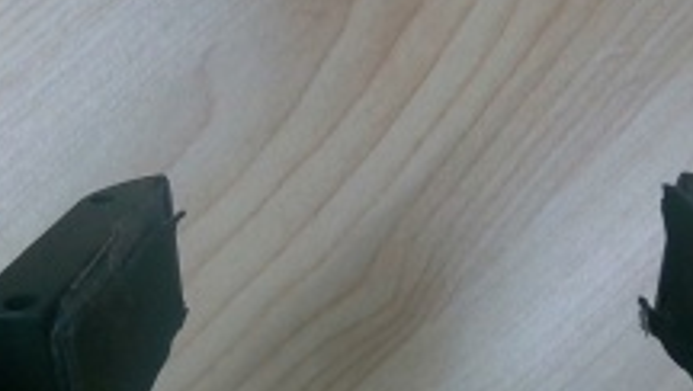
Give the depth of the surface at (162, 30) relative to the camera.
From the look of it, the surface at (162, 30) is 6.9 inches from the camera.
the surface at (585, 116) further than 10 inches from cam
No.
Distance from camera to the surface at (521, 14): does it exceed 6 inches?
Yes.
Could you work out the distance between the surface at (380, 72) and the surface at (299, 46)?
As the crow flies, the surface at (380, 72) to the surface at (299, 46) is 0.8 inches.
